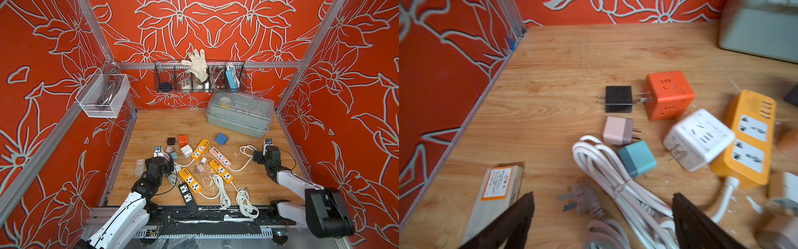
Prompt: how far sideways is the grey plug seen at (579, 199) from the tool tip
Answer in a sentence.
Response: The sideways correction needed to align the end effector with the grey plug seen at (579, 199) is 2.7 cm to the left.

Prompt: How much higher or lower than the tool line is the grey plug seen at (579, 199), as seen by the wrist camera? Answer in a sentence.
Response: The vertical component of the grey plug seen at (579, 199)'s offset from the gripper axis, in the wrist image, is 7.2 cm down.

Prompt: How far in front of the end effector tip, along its axis, is the grey plug seen at (579, 199)? Answer in a sentence.
Response: Along the gripper's pointing direction, the grey plug seen at (579, 199) lies ahead of the fingertips by 5.1 cm.

